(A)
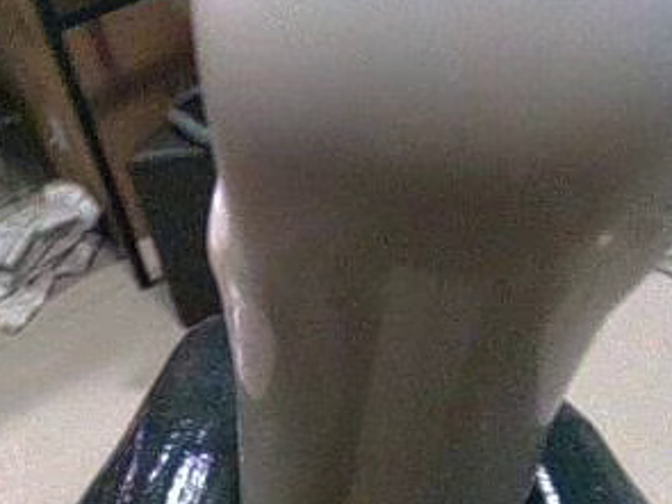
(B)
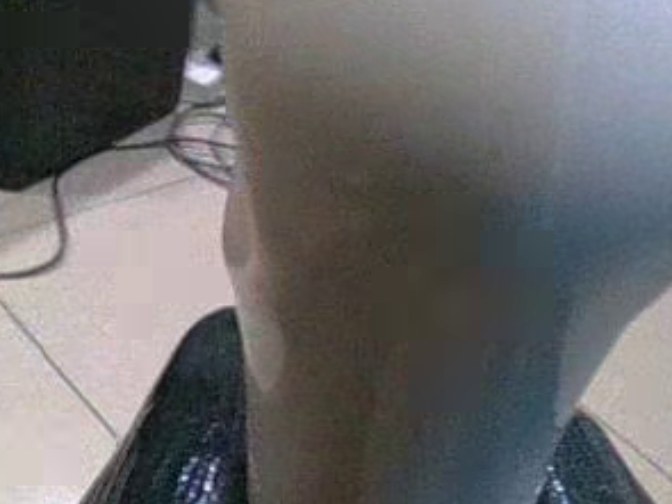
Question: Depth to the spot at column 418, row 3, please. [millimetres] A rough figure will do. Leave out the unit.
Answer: 56

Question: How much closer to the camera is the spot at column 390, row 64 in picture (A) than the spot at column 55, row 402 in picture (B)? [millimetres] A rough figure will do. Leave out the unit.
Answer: 858

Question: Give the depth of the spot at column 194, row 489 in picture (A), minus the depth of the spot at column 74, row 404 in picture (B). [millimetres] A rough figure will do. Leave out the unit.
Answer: -856

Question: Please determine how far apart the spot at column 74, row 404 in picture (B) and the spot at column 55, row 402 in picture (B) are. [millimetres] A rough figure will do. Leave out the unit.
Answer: 18

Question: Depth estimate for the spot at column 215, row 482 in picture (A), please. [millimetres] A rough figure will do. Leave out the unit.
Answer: 63

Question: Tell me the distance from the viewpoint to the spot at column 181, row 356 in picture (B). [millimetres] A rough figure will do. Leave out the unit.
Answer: 74

